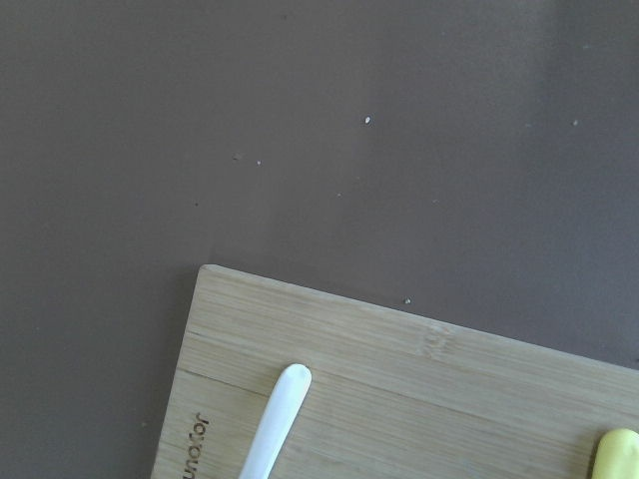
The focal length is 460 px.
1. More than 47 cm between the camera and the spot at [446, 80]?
no
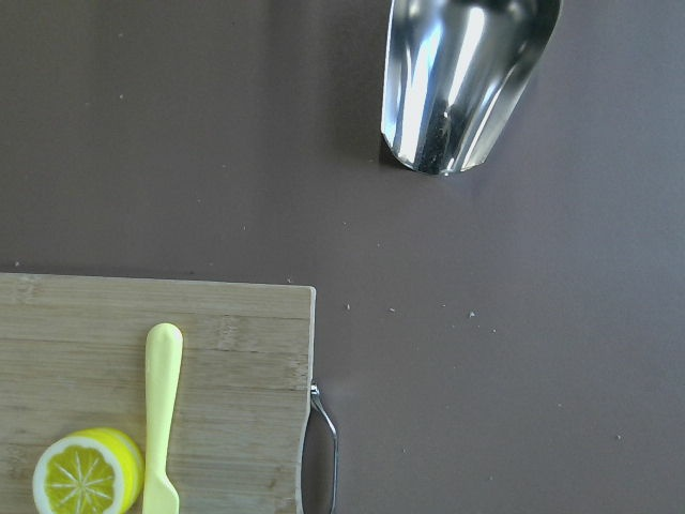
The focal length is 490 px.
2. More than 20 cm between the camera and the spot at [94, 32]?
yes
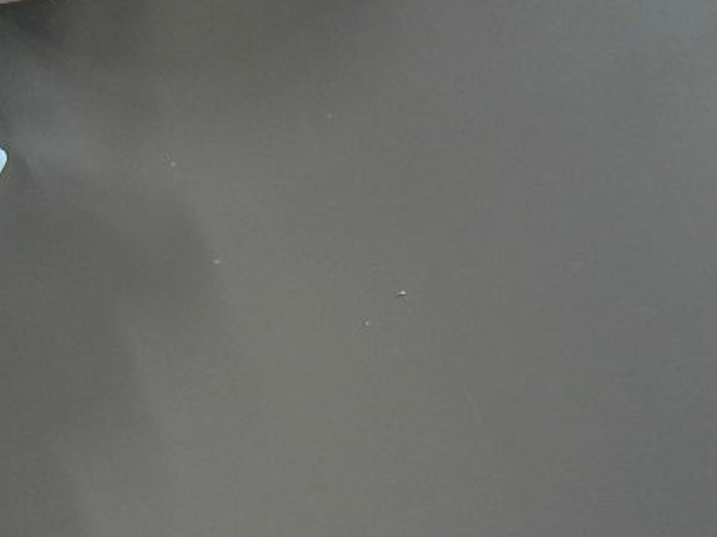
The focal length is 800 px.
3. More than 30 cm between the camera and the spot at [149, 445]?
yes
